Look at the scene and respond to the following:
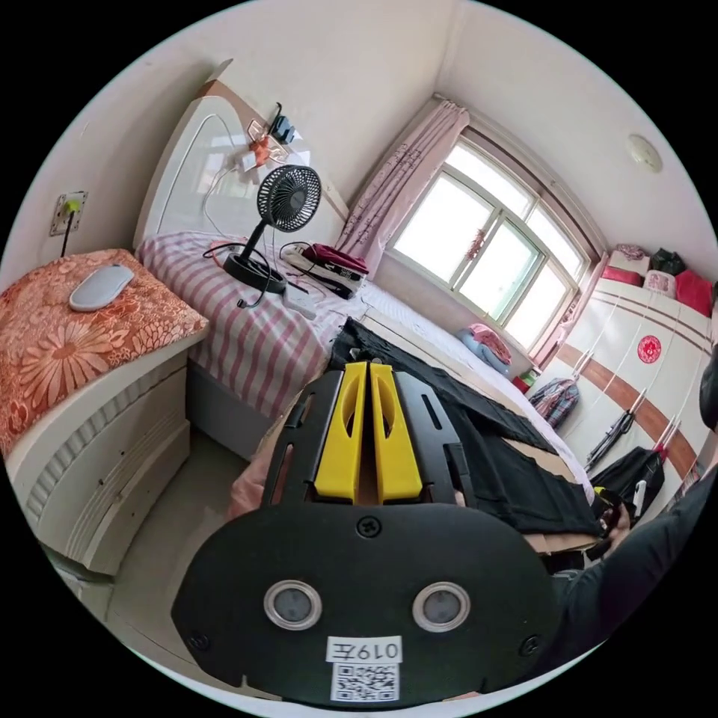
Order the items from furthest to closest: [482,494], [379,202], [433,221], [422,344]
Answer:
1. [433,221]
2. [379,202]
3. [422,344]
4. [482,494]

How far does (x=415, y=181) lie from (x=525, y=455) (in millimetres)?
3230

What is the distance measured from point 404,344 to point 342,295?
48.8 cm

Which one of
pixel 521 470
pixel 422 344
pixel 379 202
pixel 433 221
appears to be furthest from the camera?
pixel 433 221

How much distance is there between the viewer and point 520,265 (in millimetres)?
2821

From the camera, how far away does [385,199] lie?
227.7 centimetres

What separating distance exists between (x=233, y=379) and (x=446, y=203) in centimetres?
365.9

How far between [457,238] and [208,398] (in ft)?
11.942

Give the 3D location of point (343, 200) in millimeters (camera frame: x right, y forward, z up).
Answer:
(-244, 2045, 1924)

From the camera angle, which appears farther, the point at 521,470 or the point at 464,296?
the point at 464,296

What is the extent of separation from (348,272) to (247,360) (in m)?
0.847

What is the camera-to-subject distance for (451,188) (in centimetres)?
244.1

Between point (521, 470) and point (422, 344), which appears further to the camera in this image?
point (422, 344)

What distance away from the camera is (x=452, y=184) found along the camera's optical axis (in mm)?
2405

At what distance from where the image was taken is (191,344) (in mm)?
378

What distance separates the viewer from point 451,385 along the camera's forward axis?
2.393ft

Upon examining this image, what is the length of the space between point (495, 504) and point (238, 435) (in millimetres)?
781

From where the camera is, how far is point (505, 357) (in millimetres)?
2531

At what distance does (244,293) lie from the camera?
0.497 m

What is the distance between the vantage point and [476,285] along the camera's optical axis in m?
3.070

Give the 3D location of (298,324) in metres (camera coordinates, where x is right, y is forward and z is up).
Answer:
(-0.171, 0.528, 0.101)

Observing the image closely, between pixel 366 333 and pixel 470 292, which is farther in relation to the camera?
pixel 470 292

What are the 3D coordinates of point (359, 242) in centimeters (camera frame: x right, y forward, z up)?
(-6.5, 251.9, 159.9)
